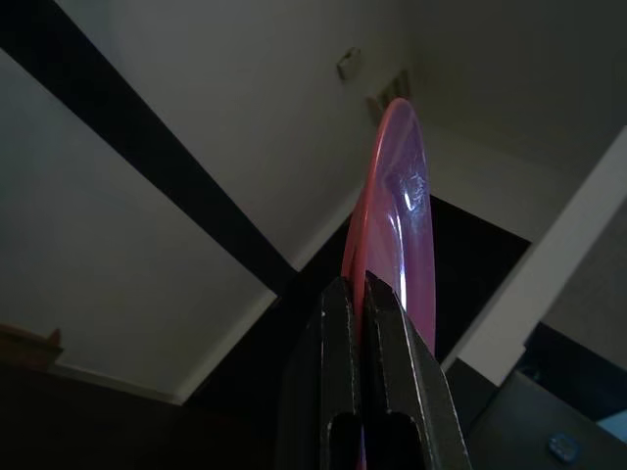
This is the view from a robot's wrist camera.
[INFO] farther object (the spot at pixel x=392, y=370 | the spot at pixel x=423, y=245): The spot at pixel x=423, y=245
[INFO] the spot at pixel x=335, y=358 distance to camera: 75mm
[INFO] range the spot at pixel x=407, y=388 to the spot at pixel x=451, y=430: 10mm
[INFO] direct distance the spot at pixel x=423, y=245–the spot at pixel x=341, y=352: 164mm
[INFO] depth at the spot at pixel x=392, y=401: 69mm
